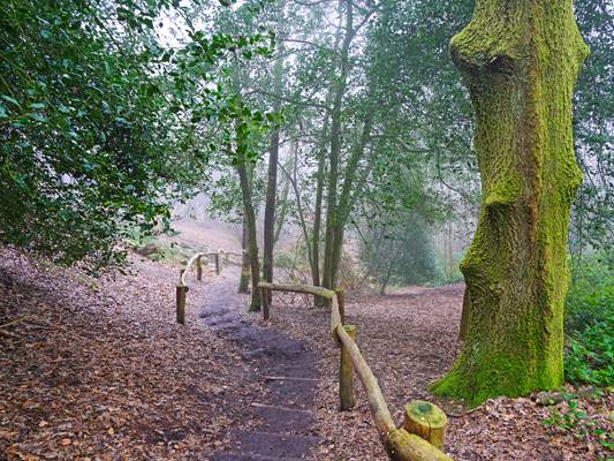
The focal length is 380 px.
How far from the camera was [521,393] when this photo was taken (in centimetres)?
374

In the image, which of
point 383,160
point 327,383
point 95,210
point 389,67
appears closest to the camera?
point 95,210

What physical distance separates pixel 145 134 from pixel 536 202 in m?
4.14

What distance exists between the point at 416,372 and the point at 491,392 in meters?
1.59

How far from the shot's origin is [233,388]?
18.2 ft

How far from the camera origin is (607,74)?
5747 millimetres

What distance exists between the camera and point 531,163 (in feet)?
12.5

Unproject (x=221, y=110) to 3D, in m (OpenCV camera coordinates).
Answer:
(-0.73, -1.03, 3.32)

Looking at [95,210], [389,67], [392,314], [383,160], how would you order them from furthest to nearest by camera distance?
[392,314] → [383,160] → [389,67] → [95,210]

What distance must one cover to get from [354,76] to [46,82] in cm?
666

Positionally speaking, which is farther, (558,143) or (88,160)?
(558,143)

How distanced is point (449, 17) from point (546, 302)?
491cm

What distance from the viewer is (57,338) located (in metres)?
5.06

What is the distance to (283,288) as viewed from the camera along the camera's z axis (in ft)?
27.9

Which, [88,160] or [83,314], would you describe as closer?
[88,160]

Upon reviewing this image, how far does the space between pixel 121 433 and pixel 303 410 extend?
2.11 metres

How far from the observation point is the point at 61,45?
3.07 meters

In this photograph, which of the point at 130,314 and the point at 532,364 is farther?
the point at 130,314

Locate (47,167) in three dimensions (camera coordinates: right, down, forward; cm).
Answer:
(-286, -70, 435)

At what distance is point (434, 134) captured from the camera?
741 cm

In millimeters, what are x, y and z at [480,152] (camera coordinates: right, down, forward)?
(1999, -892, 4343)

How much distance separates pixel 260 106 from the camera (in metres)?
9.17

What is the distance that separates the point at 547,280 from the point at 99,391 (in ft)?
15.8
